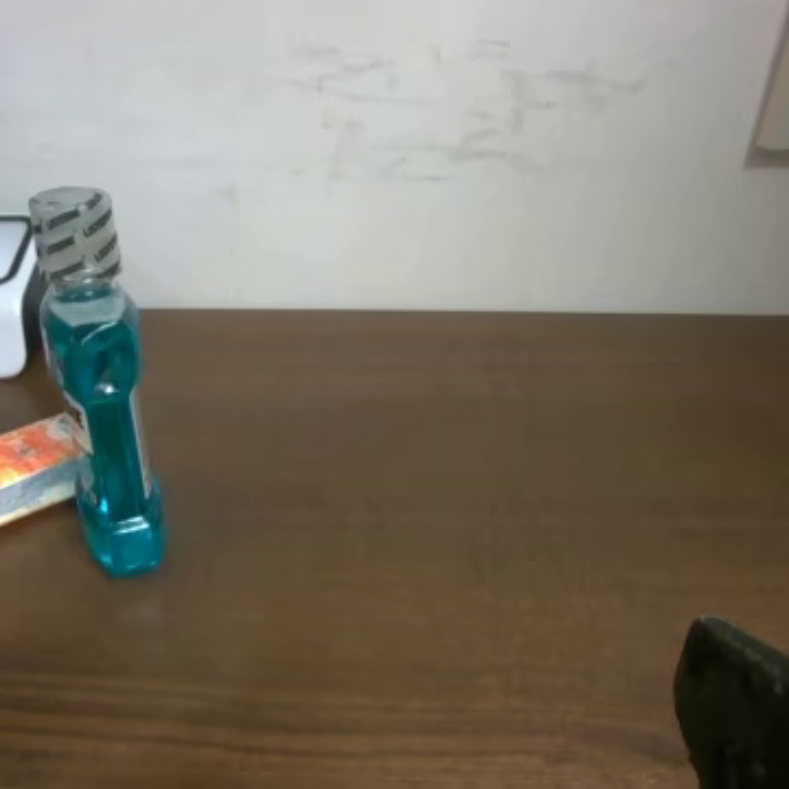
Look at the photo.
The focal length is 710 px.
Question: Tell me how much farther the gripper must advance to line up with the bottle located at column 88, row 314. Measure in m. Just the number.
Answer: 0.194

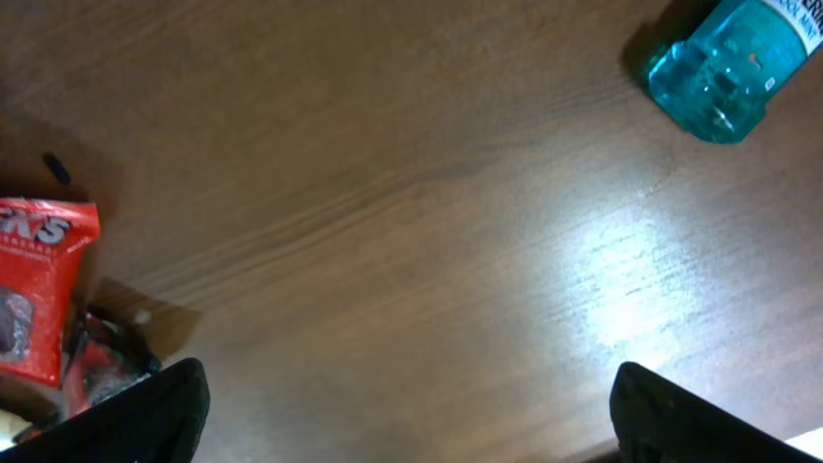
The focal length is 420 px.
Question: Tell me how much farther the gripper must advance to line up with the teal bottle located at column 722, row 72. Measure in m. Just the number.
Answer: 0.219

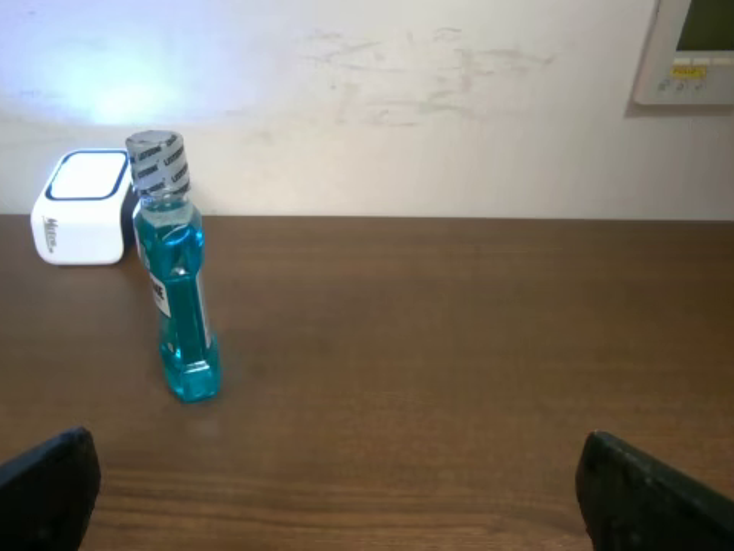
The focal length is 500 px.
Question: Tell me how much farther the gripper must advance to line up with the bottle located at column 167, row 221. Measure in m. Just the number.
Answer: 0.193

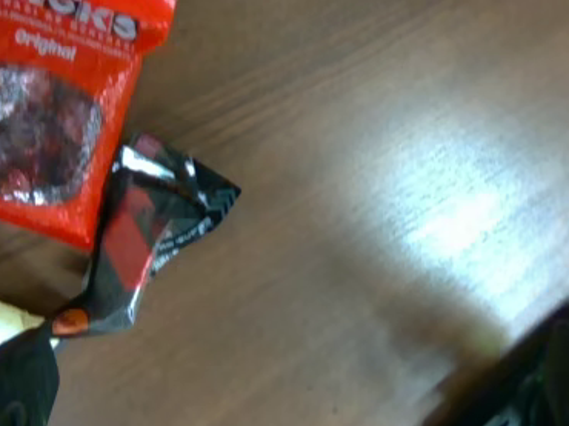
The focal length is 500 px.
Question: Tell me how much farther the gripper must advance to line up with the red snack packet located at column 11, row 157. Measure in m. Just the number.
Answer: 0.183

